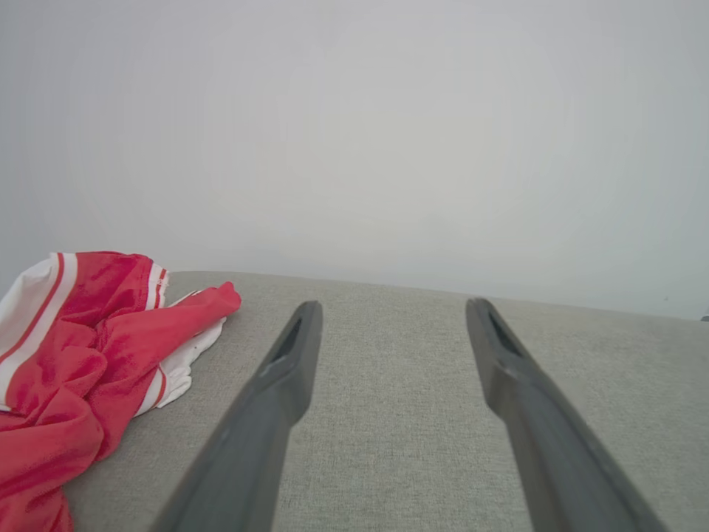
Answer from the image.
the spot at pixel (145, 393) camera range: 0.269 m
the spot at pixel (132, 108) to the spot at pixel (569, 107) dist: 0.615 m
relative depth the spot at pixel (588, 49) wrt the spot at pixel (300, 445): 0.202 m
